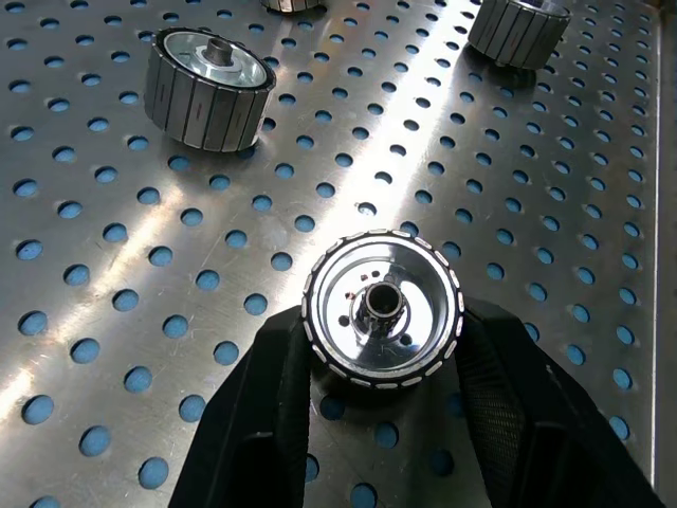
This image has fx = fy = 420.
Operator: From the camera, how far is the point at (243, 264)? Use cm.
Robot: 12.2 cm
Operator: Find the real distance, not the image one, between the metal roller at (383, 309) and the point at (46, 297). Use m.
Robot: 0.088 m
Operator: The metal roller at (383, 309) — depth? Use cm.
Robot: 9.2 cm
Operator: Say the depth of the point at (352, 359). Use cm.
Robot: 9.2 cm
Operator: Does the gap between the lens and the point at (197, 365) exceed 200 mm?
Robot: no
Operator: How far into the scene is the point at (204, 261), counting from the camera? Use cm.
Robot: 12.0 cm
